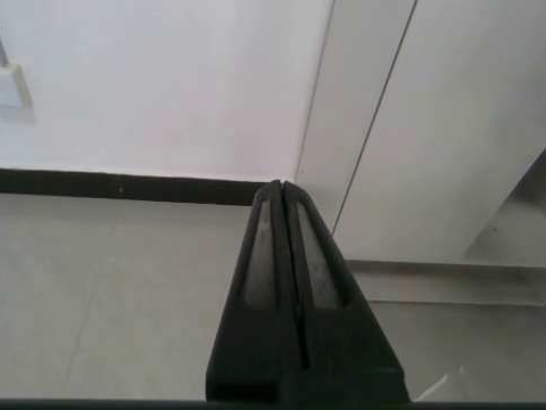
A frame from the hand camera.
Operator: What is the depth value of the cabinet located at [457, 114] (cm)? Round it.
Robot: 45
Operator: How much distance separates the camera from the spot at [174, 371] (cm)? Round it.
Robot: 57
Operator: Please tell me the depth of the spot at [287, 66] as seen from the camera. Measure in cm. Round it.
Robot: 65
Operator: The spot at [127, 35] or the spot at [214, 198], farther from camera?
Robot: spot at [214, 198]
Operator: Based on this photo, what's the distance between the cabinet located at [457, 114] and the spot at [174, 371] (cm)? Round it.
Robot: 54
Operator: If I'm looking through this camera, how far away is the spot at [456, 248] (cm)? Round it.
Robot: 62
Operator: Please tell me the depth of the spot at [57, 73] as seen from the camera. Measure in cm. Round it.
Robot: 61
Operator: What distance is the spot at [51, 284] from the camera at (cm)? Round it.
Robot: 64
